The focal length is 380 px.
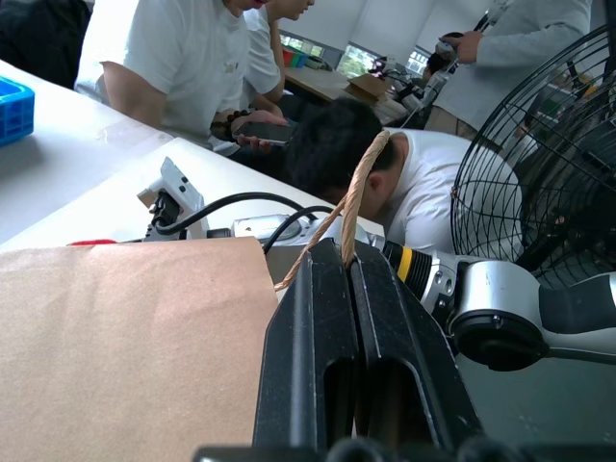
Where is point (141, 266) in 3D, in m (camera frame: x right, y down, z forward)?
(-0.066, 0.013, 0.149)

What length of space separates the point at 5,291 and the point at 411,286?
243 millimetres

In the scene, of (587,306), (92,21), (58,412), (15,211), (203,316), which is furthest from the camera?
(92,21)

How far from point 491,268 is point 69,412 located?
0.285 meters

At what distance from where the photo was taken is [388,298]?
0.068 meters

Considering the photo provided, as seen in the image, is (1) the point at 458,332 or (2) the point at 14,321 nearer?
(2) the point at 14,321

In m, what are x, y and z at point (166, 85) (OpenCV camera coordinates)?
(-0.270, -0.283, 0.712)

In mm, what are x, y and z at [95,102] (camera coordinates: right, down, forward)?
(-364, -226, 642)

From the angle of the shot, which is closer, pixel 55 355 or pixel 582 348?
pixel 55 355

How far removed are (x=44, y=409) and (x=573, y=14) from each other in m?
1.397

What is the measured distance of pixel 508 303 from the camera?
274mm

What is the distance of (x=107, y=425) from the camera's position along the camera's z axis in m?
0.104

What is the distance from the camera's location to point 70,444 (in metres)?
0.100

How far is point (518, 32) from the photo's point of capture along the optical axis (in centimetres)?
114.8

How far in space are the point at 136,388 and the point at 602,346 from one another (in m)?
0.290

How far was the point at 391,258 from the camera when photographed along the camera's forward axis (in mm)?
298

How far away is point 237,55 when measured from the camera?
0.874m

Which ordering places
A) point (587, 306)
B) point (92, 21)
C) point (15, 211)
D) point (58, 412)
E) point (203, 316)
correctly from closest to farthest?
point (58, 412) < point (203, 316) < point (587, 306) < point (15, 211) < point (92, 21)

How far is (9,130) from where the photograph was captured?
424 mm

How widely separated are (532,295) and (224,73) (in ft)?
2.596

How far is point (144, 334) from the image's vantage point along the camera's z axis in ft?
0.416

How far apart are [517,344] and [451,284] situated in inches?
2.40

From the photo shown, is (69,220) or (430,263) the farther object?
(69,220)
